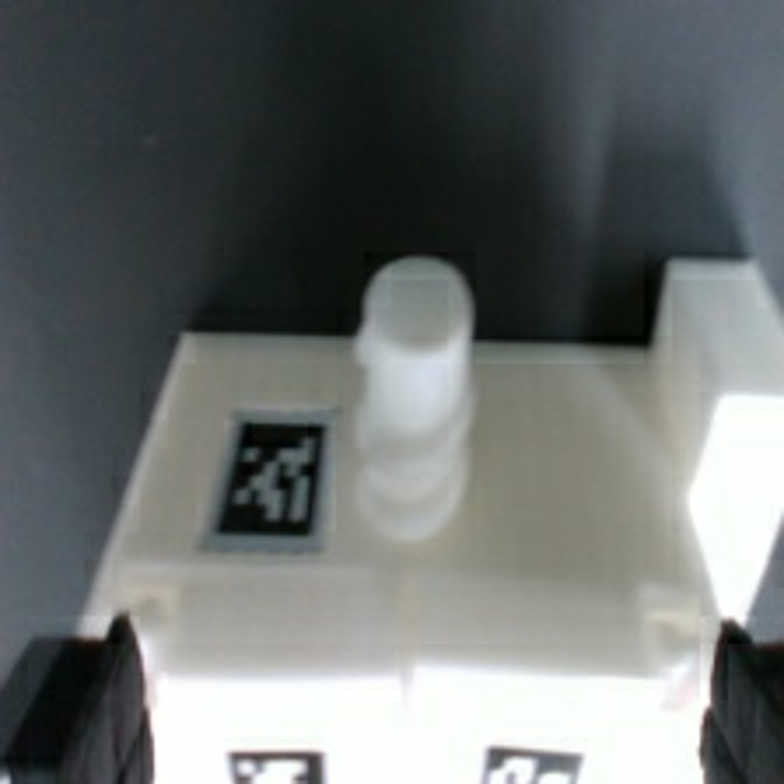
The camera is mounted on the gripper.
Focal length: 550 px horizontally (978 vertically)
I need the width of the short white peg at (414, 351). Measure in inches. The short white peg at (414, 351): about 0.8 inches.
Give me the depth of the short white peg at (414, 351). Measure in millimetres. Around 99 millimetres.
